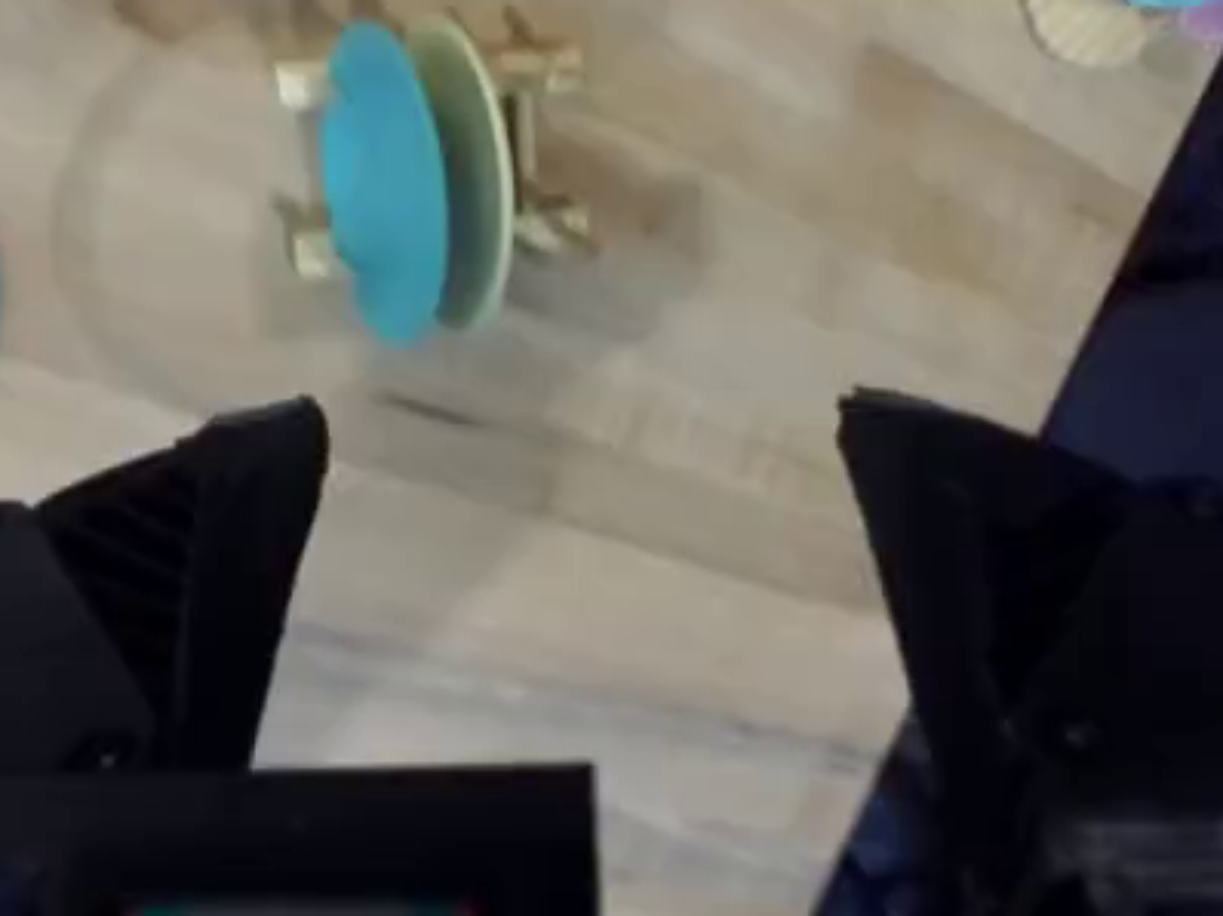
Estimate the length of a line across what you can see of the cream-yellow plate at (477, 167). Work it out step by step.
Actual span ≈ 10.2 cm
Edges: (451, 20), (485, 319)
Apparent span = √((485 − 451)² + (319 − 20)²) = 301 px
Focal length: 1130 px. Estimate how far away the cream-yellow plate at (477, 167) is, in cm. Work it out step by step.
Depth = focal length × actual span / apparent span = 1130 × 10.2 / 301 = 38.3 cm
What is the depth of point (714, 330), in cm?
54.5
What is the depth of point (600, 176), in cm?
50.5
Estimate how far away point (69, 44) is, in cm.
41.9
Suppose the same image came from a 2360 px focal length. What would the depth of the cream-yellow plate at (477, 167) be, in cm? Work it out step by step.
Depth = focal length × actual span / apparent span = 2360 × 10.2 / 301 = 80.0 cm
